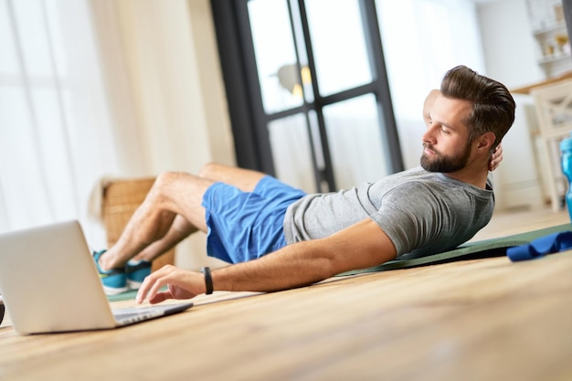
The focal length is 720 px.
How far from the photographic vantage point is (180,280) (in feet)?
5.19

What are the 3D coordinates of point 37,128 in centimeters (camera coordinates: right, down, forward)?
(-138, -34, 397)

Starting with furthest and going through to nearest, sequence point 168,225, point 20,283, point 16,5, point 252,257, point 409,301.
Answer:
1. point 16,5
2. point 168,225
3. point 252,257
4. point 20,283
5. point 409,301

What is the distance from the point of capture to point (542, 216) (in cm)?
370

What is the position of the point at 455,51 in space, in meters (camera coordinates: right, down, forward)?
(1.54, -1.26, 6.52)

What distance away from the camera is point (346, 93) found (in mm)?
4375

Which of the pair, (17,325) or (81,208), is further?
(81,208)

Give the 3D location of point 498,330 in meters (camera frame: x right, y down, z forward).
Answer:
(0.24, 0.16, 0.81)

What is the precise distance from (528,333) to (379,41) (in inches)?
142

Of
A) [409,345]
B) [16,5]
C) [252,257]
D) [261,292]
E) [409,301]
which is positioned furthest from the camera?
[16,5]

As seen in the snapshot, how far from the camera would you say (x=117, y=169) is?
436cm

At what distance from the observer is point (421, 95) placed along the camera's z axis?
510 cm

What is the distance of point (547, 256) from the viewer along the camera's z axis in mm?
1524

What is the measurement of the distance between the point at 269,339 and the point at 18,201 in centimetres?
315

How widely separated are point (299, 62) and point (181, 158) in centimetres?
97

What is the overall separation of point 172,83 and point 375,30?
1.35 m

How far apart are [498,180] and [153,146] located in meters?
3.67

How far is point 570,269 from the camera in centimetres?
124

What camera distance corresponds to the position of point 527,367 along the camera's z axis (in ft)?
2.02

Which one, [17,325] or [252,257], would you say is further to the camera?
[252,257]

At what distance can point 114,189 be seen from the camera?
152 inches

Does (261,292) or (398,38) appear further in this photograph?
(398,38)

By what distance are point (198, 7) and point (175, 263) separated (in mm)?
1697
